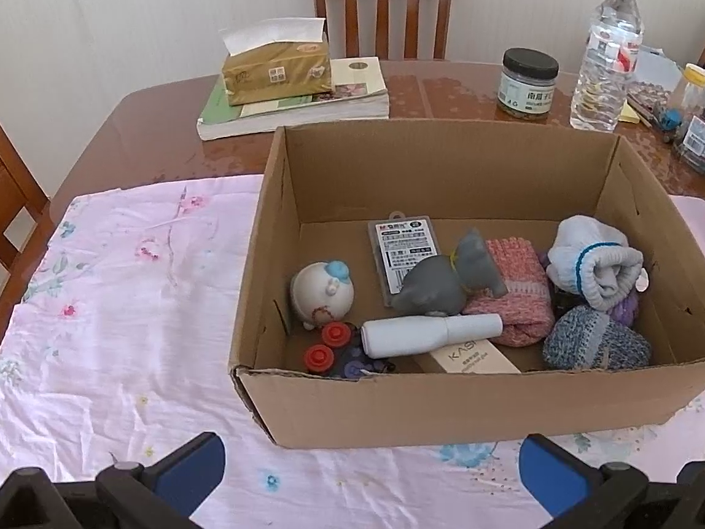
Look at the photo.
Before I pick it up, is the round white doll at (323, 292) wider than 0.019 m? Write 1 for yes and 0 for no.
1

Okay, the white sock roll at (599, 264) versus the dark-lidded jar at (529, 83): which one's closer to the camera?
The white sock roll

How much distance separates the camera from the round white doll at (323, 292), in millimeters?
Approximately 309 mm

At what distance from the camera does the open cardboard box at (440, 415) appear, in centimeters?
Approximately 23.9 cm

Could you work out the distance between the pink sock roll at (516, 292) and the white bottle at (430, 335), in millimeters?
Approximately 79 mm

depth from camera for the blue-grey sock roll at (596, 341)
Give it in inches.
Approximately 11.3 in

